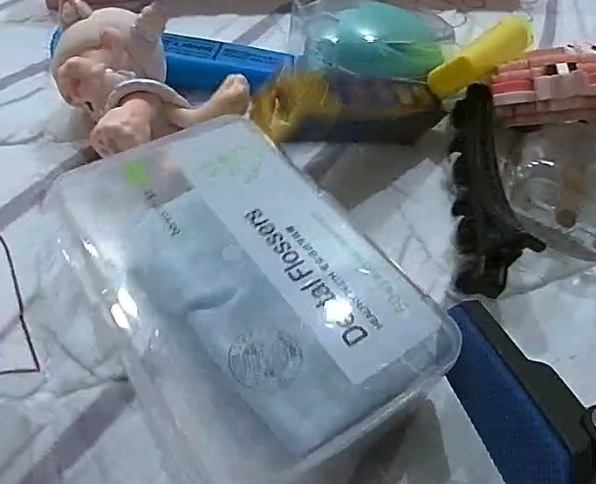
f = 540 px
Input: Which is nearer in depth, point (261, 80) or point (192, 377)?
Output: Point (192, 377)
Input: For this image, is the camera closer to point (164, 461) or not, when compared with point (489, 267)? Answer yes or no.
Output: Yes
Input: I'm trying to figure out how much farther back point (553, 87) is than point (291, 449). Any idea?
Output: 7.3 centimeters
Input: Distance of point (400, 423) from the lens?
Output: 12.2 centimeters
